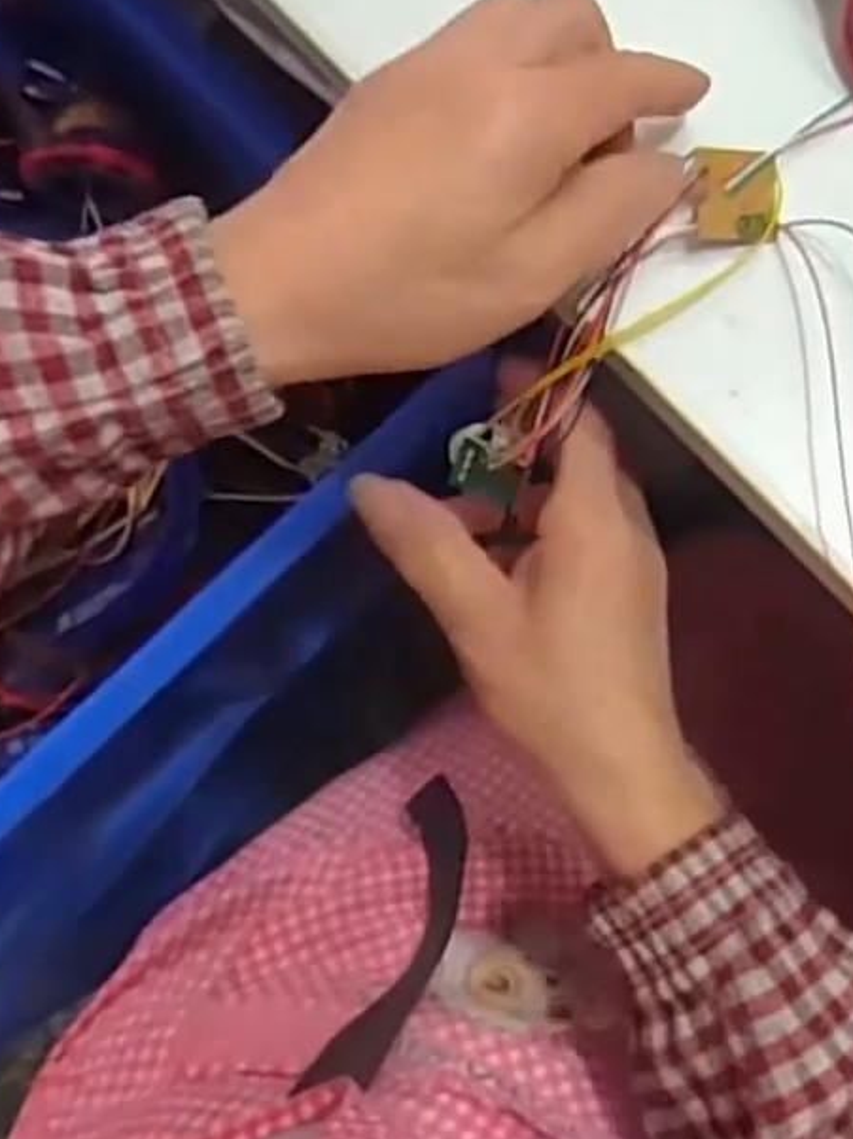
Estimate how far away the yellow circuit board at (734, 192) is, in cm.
32.3
